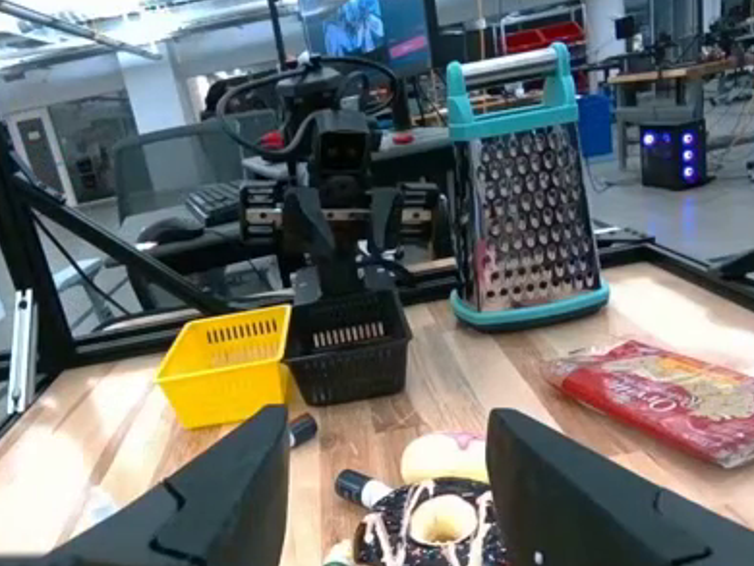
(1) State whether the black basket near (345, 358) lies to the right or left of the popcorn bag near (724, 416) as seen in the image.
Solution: Left.
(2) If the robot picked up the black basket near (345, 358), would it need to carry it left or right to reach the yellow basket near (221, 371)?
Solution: Left.
